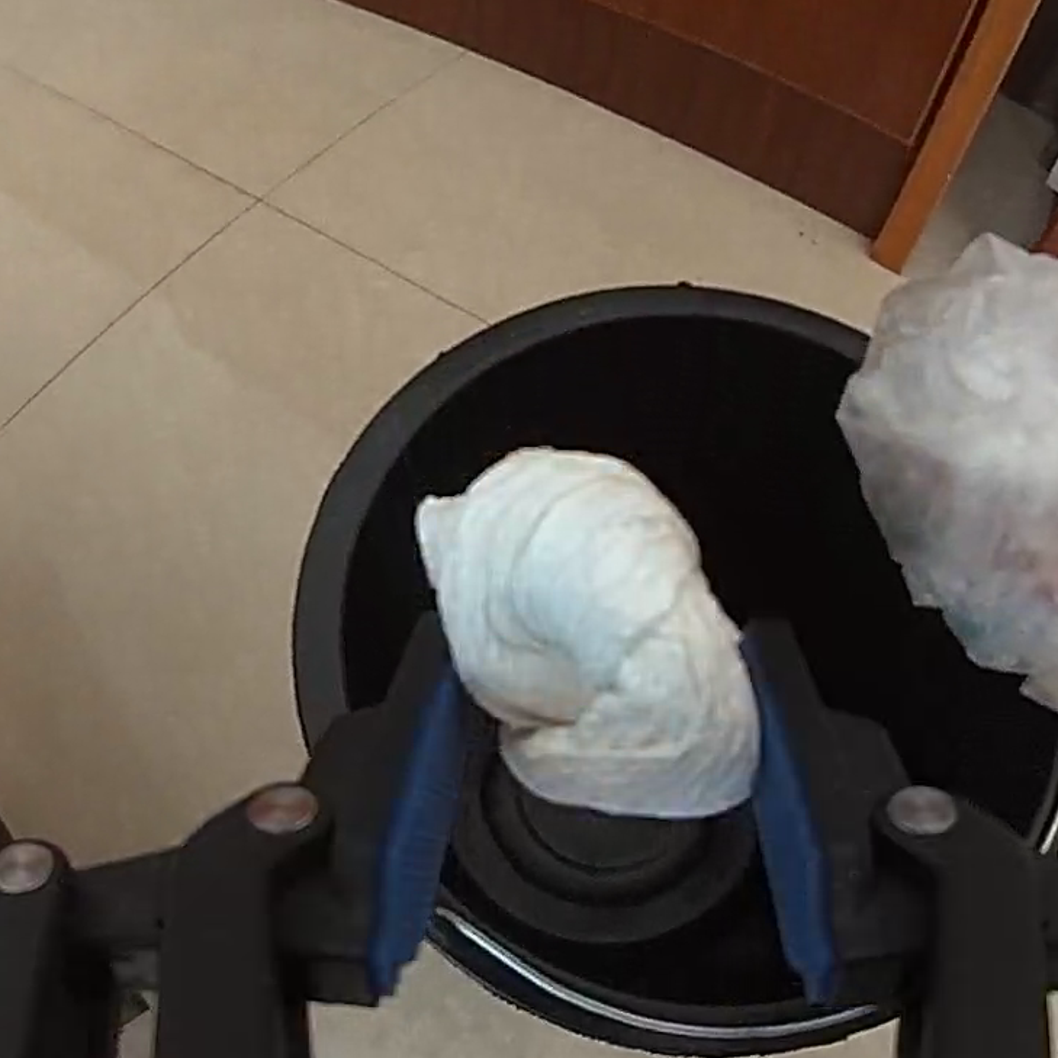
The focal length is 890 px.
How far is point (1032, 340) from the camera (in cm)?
15.3
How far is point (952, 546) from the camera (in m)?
0.148
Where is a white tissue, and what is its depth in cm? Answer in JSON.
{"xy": [587, 630], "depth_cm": 9.2}
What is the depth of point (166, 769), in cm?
40.0
